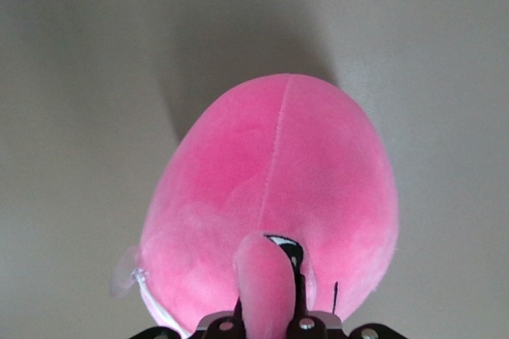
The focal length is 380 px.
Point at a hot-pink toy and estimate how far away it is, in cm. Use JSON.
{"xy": [283, 157], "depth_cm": 17.8}
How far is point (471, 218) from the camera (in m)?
0.39
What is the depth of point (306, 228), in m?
0.16
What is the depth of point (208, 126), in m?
0.20
